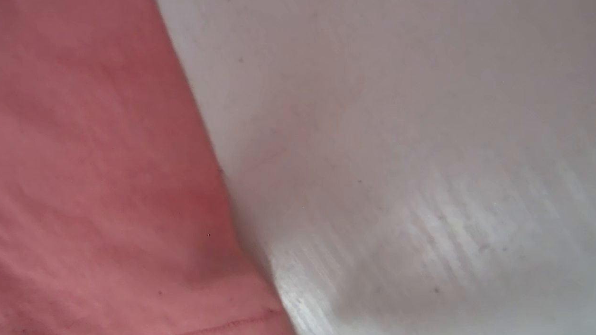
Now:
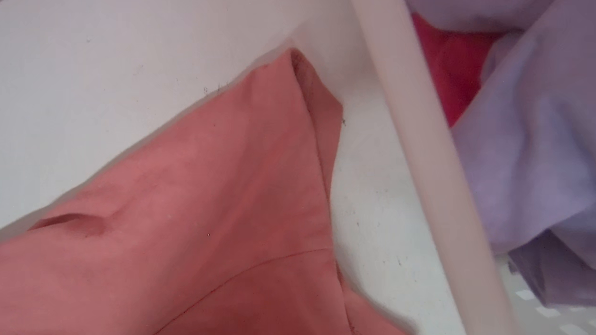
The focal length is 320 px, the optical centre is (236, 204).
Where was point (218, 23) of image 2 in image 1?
out of view
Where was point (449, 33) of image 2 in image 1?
out of view
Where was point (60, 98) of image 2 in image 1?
out of view
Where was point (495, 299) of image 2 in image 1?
moved
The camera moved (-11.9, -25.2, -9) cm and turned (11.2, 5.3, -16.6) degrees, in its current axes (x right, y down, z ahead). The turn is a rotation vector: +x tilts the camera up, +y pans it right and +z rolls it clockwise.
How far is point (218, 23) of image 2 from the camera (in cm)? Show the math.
Same point in image 1: out of view, so can't triangulate
Depth ≈ 21.9 cm
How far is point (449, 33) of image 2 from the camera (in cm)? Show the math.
Same point in image 1: out of view, so can't triangulate
Depth ≈ 15.0 cm
